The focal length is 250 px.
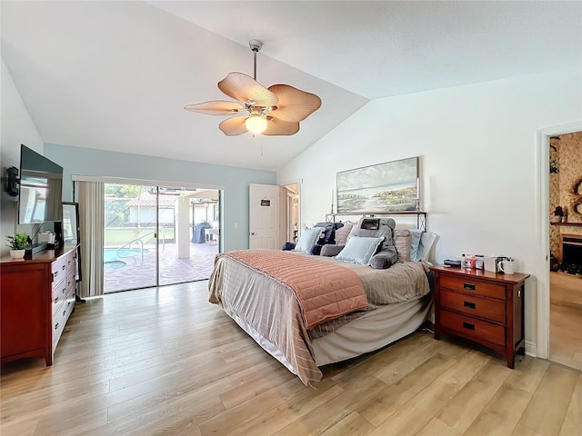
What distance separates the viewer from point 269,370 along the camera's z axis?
2.18 meters

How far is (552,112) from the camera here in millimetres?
2316

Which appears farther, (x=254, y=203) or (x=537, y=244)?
(x=254, y=203)

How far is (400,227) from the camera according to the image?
3.60m

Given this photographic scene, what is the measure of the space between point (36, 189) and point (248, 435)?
10.1 ft

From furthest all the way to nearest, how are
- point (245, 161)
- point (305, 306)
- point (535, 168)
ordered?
point (245, 161), point (535, 168), point (305, 306)

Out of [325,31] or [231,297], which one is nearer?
[325,31]

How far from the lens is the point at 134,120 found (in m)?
3.59

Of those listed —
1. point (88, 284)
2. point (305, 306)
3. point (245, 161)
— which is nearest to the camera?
point (305, 306)

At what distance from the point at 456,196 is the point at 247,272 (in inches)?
102

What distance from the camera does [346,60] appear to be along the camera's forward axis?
246 cm

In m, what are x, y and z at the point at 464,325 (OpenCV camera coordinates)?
(1.72, 1.07, 2.49)

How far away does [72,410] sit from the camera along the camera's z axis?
1.71m

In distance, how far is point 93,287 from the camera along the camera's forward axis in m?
4.16

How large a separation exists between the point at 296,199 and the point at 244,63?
17.1 feet

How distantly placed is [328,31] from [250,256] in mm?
2394

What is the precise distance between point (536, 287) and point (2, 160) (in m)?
5.28

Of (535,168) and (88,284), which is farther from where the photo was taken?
(88,284)

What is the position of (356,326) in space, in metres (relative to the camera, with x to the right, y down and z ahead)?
(0.58, 0.97, 2.24)

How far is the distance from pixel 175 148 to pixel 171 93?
58.9 inches

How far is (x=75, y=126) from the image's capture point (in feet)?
11.7

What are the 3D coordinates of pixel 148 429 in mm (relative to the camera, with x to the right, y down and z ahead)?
(-882, 1310, 1556)

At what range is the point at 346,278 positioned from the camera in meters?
2.20
